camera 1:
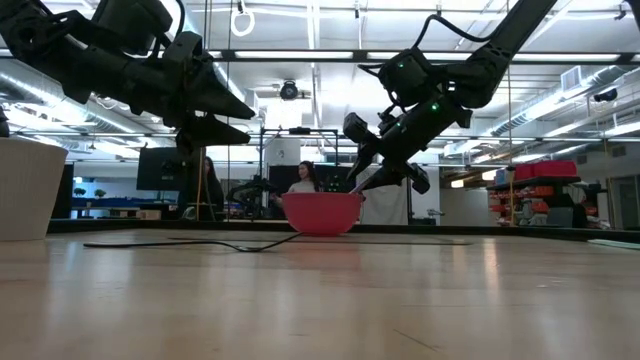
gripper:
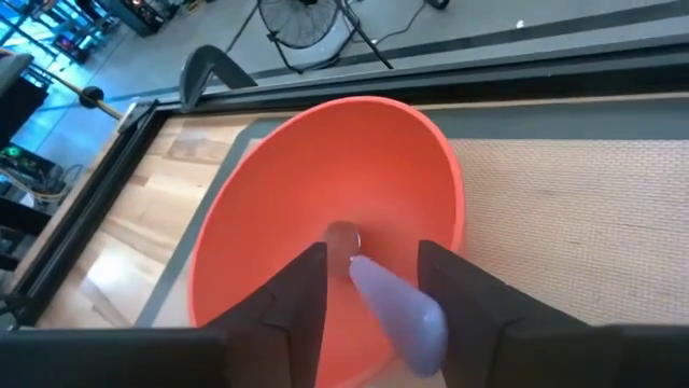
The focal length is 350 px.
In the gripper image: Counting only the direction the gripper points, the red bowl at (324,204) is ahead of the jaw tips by 11.8 centimetres.
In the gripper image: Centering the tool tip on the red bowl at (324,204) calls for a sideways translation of 2.2 centimetres left.
